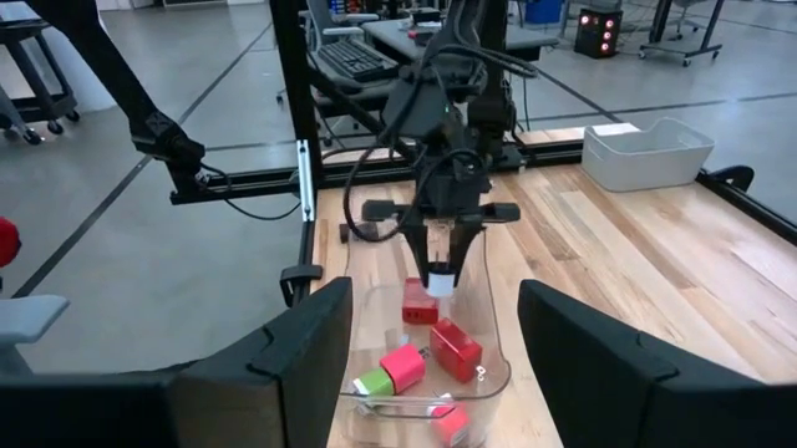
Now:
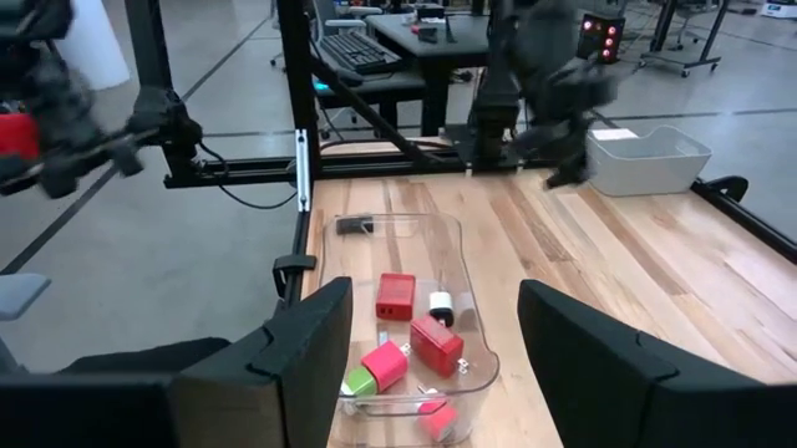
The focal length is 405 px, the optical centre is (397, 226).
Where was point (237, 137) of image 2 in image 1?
[241, 149]
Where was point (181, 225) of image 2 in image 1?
[189, 239]
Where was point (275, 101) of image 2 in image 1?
[277, 111]
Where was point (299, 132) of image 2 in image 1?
[300, 143]
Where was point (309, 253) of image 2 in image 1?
[315, 262]
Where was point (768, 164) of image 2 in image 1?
[776, 150]
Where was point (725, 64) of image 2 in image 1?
[726, 51]
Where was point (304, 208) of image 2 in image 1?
[308, 218]
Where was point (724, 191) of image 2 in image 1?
[729, 181]
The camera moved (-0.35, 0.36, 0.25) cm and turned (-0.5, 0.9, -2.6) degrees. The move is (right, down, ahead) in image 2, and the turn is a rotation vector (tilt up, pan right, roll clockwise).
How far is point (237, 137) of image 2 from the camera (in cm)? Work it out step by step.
Same point in image 1: (241, 149)
Lens distortion: small
Without the rotation = (241, 149) rotated by (0.5, -0.9, 2.6) degrees = (237, 138)
Parallax in y = 138 − 137 = 1 px, too small to triangulate
Depth by eye ≈ 307.0 cm
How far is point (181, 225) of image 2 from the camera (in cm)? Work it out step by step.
Same point in image 1: (189, 239)
Lens distortion: small
Without the rotation = (189, 239) rotated by (0.5, -0.9, 2.6) degrees = (181, 226)
Parallax in y = 226 − 225 = 1 px, too small to triangulate
Depth by eye ≈ 220.8 cm
